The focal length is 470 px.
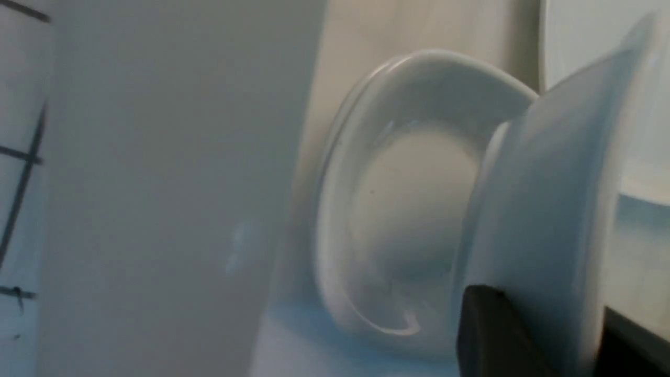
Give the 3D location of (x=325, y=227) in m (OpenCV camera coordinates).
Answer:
(-0.007, 0.012, 0.182)

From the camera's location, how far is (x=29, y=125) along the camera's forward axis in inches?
6.41

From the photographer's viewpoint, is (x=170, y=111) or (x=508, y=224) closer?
(x=508, y=224)

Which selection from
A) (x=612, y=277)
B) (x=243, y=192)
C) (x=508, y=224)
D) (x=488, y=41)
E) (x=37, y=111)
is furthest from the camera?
(x=612, y=277)

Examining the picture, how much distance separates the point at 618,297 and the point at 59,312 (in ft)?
1.114

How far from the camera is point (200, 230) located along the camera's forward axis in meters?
0.195

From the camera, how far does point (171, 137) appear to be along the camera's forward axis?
18.4 centimetres

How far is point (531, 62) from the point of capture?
26.3 centimetres

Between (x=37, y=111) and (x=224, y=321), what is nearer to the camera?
(x=37, y=111)

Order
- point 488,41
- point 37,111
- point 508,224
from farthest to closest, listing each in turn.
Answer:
1. point 488,41
2. point 37,111
3. point 508,224

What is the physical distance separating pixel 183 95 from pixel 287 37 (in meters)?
0.050

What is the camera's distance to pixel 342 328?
18.4cm

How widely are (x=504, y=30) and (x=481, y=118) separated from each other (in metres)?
0.070

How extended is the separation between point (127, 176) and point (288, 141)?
65mm

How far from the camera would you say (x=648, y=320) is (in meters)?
0.358

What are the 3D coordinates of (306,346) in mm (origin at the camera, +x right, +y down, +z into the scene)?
(-17, 70, 223)

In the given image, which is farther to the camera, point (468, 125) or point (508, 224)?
point (468, 125)

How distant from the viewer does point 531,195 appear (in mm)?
113

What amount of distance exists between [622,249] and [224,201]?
0.279 meters

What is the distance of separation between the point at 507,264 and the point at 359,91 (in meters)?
0.124

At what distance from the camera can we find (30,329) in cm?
17.2

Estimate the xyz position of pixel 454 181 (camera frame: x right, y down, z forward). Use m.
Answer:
(0.053, -0.008, 0.227)

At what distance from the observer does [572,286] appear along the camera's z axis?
96 mm
